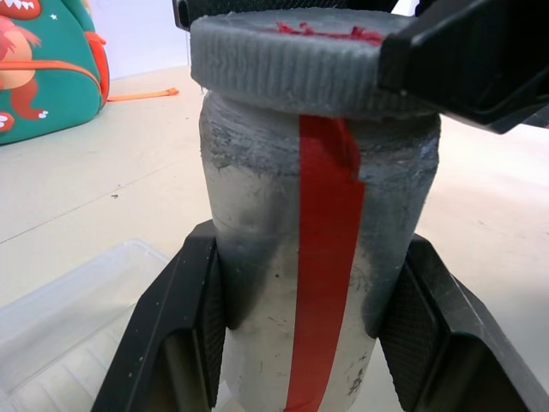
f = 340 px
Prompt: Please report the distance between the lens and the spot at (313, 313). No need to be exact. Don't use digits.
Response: Seven centimetres.

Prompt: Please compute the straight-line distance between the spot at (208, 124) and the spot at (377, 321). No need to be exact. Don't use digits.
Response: Five centimetres.

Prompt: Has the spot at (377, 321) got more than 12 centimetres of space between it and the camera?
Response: No.

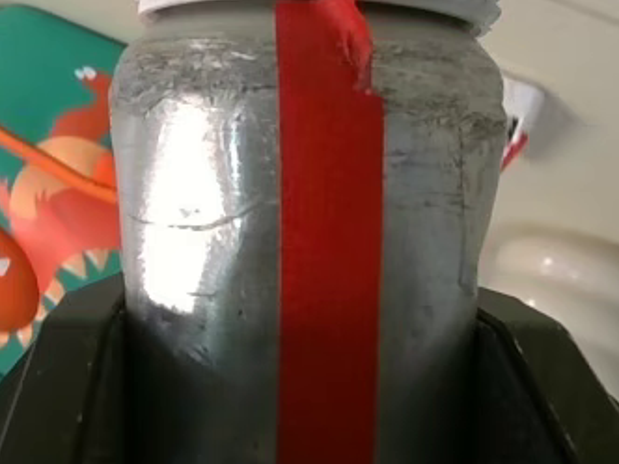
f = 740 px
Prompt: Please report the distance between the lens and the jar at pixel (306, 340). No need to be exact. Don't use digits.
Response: Seven centimetres.

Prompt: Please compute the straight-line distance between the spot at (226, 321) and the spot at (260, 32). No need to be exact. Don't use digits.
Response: Three centimetres.

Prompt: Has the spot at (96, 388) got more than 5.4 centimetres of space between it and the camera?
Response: Yes.

